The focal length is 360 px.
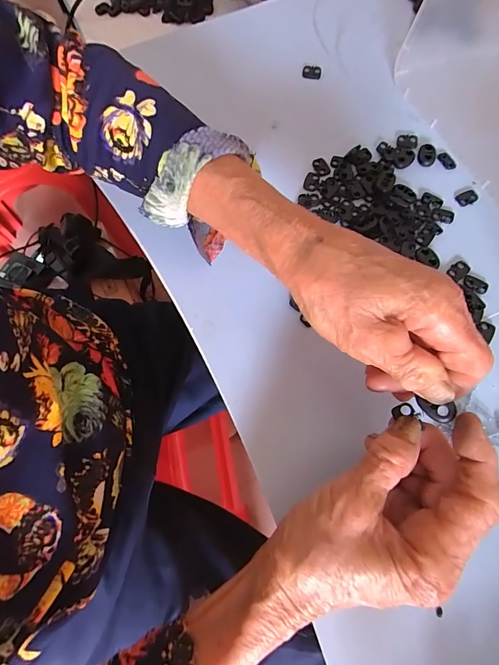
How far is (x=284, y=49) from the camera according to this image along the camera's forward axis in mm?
382

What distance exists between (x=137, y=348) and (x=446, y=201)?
35.8 cm

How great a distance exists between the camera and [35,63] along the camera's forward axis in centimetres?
21.4

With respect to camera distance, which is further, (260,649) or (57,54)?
(57,54)

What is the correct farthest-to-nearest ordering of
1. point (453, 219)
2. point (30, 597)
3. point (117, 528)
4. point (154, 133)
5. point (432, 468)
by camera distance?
1. point (117, 528)
2. point (453, 219)
3. point (30, 597)
4. point (154, 133)
5. point (432, 468)

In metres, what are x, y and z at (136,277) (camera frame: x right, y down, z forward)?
(-0.237, -0.115, 0.761)

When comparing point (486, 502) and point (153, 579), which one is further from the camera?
point (153, 579)

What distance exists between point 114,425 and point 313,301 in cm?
22.8

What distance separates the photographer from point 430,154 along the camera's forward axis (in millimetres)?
322

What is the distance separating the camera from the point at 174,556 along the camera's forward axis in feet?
1.197

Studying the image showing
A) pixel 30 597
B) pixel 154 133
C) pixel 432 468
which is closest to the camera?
pixel 432 468

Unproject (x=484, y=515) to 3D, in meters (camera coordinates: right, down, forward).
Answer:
(0.108, 0.084, 0.166)

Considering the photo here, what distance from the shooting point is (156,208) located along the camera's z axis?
0.243 meters

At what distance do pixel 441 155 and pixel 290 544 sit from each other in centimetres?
33.7

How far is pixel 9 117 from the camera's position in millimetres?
207

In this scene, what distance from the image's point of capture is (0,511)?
23.7cm

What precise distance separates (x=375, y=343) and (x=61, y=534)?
0.252 m

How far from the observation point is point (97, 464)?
0.298m

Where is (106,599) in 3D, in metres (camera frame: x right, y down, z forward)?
(-0.125, 0.234, 0.317)

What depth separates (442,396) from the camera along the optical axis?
18.7 centimetres

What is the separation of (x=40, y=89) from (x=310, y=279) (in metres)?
0.202

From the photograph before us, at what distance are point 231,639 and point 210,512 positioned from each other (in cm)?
26.1
